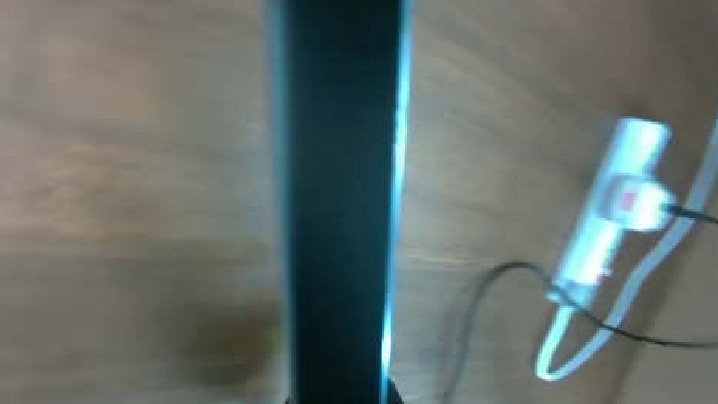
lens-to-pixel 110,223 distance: 219 mm
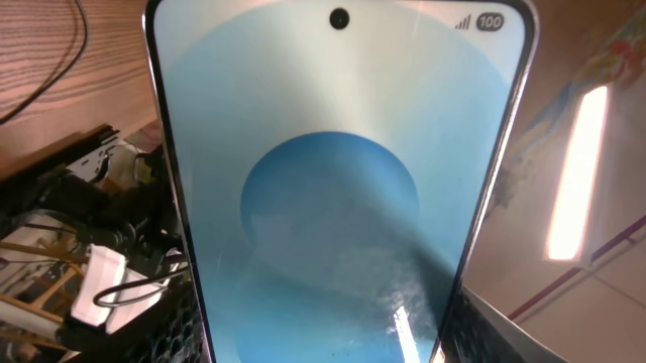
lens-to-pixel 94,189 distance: 451 mm
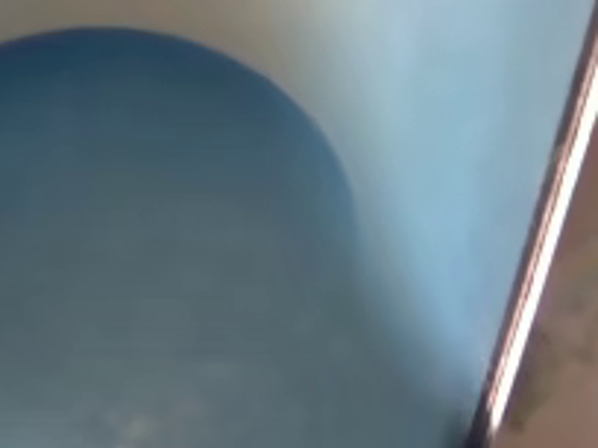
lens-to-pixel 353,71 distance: 70 mm
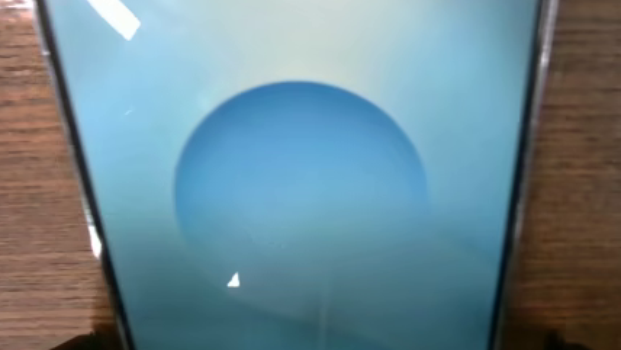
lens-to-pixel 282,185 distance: 81 mm
